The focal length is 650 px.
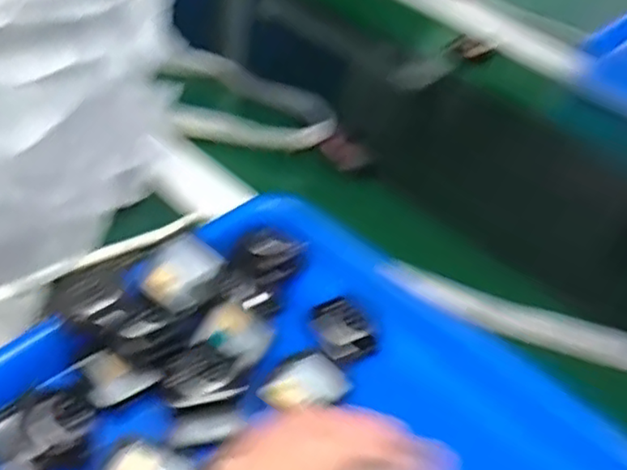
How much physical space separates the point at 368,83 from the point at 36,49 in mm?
846

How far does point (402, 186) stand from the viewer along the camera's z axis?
113.0cm

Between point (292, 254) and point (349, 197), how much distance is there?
73.1 centimetres

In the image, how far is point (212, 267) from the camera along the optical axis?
0.393 meters

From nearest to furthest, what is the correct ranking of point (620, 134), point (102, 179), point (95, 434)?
point (95, 434)
point (102, 179)
point (620, 134)

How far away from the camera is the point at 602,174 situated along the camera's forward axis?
3.443 feet

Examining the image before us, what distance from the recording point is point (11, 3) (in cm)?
27.8

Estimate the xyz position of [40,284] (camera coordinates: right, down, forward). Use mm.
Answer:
(-160, 29, 379)

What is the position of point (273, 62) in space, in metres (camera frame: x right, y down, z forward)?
(-0.063, -0.271, 1.022)

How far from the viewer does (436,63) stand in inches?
33.30

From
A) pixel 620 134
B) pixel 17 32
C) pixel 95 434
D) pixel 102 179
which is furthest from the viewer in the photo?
pixel 620 134

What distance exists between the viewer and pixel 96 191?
0.402 m

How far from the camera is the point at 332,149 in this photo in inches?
20.38

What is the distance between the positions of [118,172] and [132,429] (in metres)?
0.162

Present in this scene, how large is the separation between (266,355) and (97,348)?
0.092m

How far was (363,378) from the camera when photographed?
37.7 centimetres

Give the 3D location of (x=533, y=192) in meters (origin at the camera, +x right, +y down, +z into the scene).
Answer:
(0.371, -0.072, 1.094)

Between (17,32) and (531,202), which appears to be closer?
(17,32)

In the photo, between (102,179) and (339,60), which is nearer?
(102,179)

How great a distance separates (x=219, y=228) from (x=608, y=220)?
832 mm

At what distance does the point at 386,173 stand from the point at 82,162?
790 millimetres

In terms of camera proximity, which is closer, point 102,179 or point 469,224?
point 102,179

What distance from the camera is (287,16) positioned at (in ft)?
3.324
